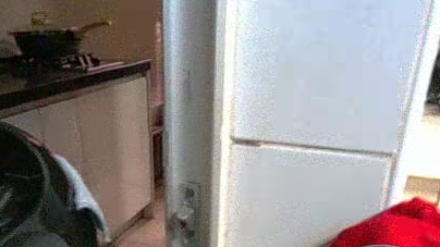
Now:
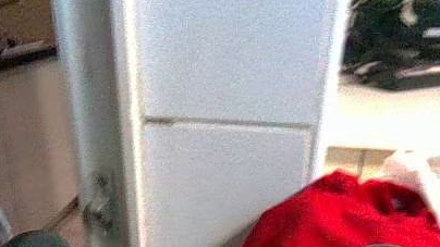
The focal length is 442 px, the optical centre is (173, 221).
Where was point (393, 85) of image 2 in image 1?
out of view
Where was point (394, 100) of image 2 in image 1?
out of view
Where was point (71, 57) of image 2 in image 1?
[173, 83]
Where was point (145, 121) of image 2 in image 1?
[233, 142]
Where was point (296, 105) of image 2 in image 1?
[379, 134]
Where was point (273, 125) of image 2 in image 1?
[355, 152]
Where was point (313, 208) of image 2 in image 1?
[389, 231]
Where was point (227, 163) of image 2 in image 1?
[307, 184]
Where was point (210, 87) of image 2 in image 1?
[298, 114]
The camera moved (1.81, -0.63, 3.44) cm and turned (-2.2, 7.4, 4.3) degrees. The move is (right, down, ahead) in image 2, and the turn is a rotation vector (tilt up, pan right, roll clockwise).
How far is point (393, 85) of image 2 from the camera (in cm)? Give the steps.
In image 1: out of view, so can't triangulate
Depth ≈ 63.4 cm
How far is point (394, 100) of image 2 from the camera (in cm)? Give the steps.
In image 1: out of view, so can't triangulate
Depth ≈ 59.4 cm
